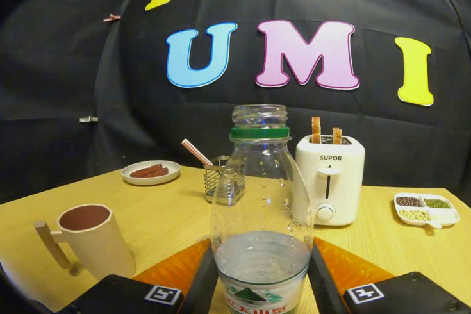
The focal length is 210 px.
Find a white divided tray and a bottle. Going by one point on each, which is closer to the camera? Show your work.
White divided tray: at (436, 218), depth ≈ 31.1 cm
Bottle: at (260, 213), depth ≈ 9.9 cm
Compare the depths: 9.9 < 31.1
Closer to the camera: bottle
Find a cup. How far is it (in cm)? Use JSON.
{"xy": [112, 263], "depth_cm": 16.9}
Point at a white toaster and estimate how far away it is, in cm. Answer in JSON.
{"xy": [331, 163], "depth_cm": 33.5}
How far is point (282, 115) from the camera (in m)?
0.106
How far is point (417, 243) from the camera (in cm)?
26.4
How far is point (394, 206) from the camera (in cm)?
42.1
